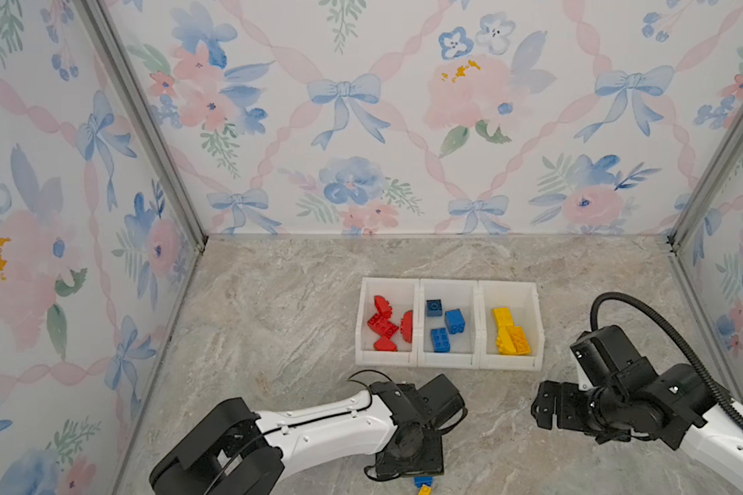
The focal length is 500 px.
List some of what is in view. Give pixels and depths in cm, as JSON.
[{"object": "small red lego brick", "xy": [386, 344], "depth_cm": 103.5}, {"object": "yellow lego brick", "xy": [505, 318], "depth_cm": 106.0}, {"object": "long red lego brick", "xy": [381, 322], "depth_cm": 105.1}, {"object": "red curved lego brick", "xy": [384, 312], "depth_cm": 106.9}, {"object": "yellow long lego brick", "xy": [505, 347], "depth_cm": 100.4}, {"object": "blue lego brick", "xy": [455, 318], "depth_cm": 105.2}]
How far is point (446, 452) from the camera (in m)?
0.899
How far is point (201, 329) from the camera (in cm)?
106.3
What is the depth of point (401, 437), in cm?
62.5
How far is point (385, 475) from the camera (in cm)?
79.3
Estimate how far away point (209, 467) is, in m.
0.484
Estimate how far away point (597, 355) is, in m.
0.613
